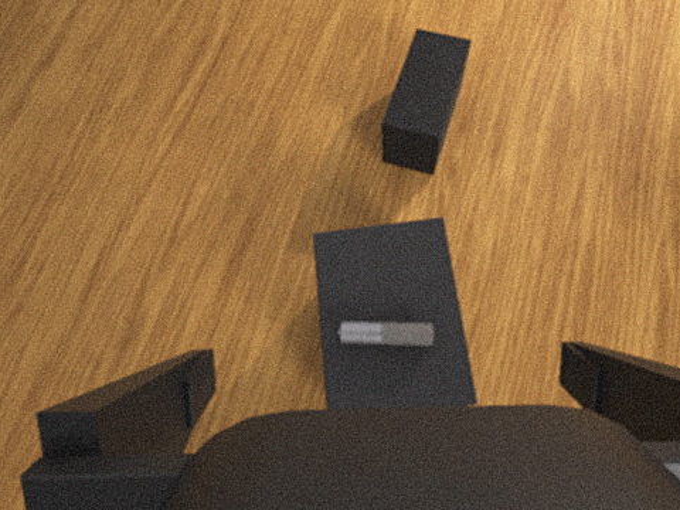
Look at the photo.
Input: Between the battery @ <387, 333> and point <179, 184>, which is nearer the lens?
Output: The battery @ <387, 333>
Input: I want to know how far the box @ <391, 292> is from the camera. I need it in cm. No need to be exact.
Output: Approx. 23cm
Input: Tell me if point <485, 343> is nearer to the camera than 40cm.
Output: Yes
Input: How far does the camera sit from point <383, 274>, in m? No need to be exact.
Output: Approx. 0.23m
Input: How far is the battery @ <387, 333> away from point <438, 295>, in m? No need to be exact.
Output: Approx. 0.03m
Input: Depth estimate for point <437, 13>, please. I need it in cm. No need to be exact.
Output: Approx. 39cm
